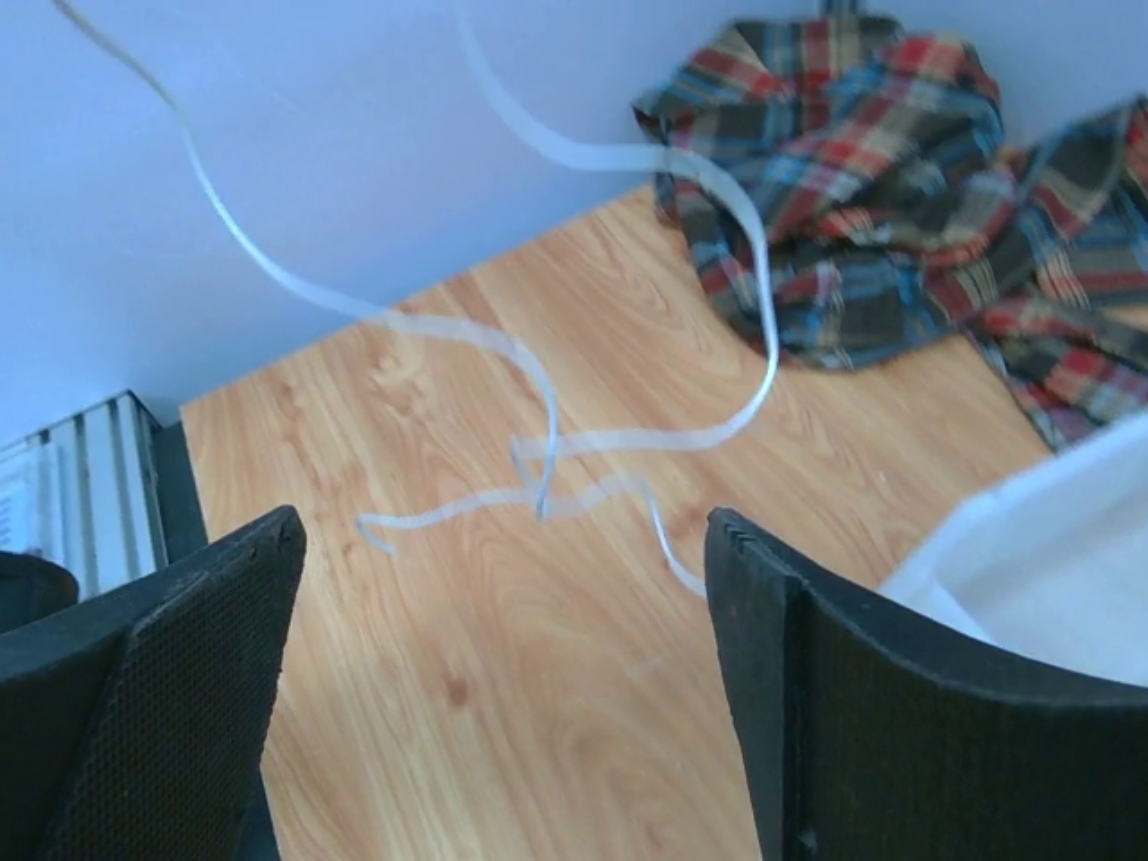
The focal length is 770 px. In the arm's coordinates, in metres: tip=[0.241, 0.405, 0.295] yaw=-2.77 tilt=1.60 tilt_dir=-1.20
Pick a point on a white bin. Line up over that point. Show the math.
White bin: at (1116, 565)
Where the gripper would land: below the picture
Gap right in the picture: about 0.262 m
Gap up in the picture: about 0.129 m
Picture right, in the arm's axes = (cos(yaw), sin(yaw)) = (cos(-2.77), sin(-2.77)) = (-0.932, -0.363)
Picture up, in the arm's axes = (-sin(yaw), cos(yaw)) = (0.363, -0.932)
Move = gap right * picture right + gap up * picture up = 0.262 * (-0.932, -0.363) + 0.129 * (0.363, -0.932) = (-0.197, -0.215) m
Goal = tip + move = (0.241, 0.405) + (-0.197, -0.215) = (0.044, 0.190) m
Distance to move = sqrt((-0.197)^2 + (-0.215)^2) = 0.292 m
Already lined up (within 0.02 m)? 0.292 >= 0.02, so no
